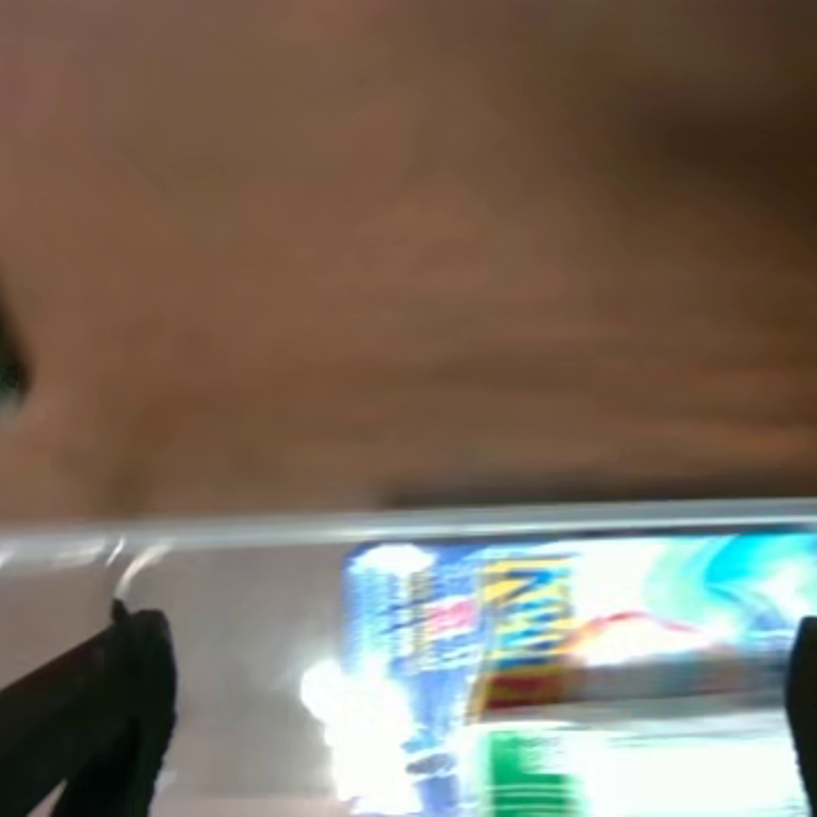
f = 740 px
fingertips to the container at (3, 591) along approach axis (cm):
19
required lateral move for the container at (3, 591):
left
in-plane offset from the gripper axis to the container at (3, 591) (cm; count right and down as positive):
-22, 14
